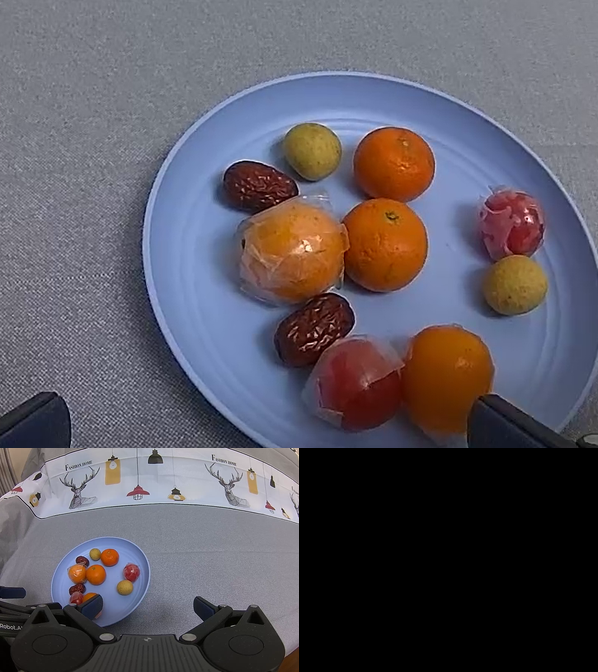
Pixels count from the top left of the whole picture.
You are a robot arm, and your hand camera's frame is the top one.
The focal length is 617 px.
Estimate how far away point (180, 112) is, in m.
0.304
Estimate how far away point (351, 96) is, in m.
0.297
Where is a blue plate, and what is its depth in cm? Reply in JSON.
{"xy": [571, 279], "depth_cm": 26.1}
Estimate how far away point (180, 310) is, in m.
0.233
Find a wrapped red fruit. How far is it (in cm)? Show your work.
Position in the image: (354, 384)
Edge pixels: (316, 362), (401, 405)
Apparent size = sqrt((401 - 316)^2 + (405 - 362)^2) = 95 px
Real size: about 3.4 cm
Depth = focal length * real size / apparent size = 617 * 3.4 / 95 = 22.1 cm
